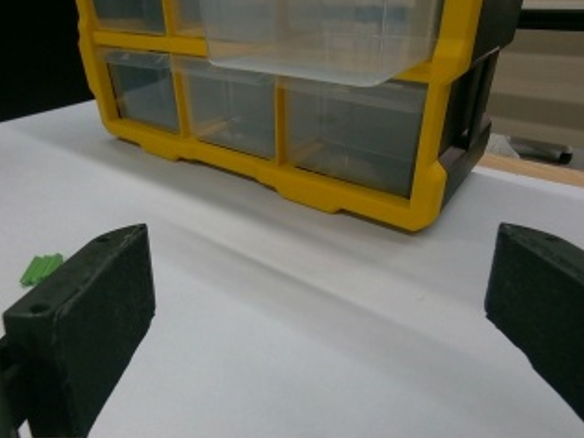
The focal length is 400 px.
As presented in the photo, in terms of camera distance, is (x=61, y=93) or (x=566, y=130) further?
(x=566, y=130)

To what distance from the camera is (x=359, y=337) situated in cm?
21.0

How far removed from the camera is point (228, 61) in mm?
232

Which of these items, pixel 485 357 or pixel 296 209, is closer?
pixel 485 357

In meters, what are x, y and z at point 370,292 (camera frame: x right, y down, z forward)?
(0.046, 0.044, 0.239)

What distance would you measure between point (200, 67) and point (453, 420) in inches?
12.16

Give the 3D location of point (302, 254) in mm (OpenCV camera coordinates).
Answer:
(7, 24, 275)

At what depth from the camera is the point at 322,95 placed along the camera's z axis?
276 millimetres

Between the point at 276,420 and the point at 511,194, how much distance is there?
278 mm

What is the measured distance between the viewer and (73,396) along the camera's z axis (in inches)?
2.49

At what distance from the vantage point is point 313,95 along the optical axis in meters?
0.300

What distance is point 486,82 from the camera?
30.0 cm

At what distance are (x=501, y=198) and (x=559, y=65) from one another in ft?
3.670

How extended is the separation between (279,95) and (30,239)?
21.8cm

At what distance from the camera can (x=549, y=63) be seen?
1.184m

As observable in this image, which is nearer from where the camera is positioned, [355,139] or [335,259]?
[335,259]

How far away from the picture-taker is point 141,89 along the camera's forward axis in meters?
0.422

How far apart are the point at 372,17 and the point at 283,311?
155 mm

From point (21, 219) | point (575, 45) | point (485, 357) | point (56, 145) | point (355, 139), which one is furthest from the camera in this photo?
point (575, 45)

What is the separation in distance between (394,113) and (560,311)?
0.691 ft

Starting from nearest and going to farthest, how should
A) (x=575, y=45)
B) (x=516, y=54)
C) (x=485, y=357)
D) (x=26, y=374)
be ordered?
(x=26, y=374) < (x=485, y=357) < (x=575, y=45) < (x=516, y=54)

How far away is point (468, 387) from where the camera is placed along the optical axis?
0.599ft

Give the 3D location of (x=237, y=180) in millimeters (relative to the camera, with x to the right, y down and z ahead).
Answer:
(-51, -36, 376)
